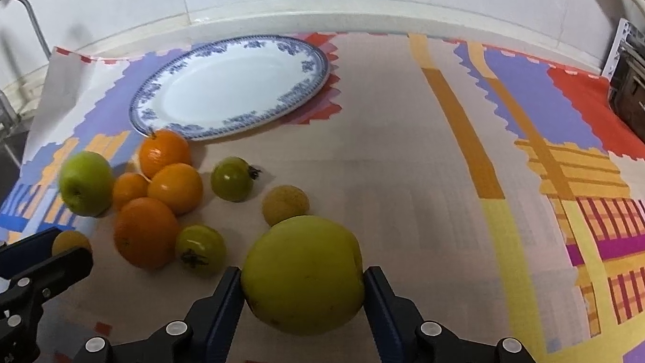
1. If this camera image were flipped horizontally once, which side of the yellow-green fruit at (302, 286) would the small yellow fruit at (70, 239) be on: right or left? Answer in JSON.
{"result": "right"}
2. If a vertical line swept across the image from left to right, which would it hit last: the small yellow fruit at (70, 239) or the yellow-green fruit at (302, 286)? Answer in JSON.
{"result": "the yellow-green fruit"}
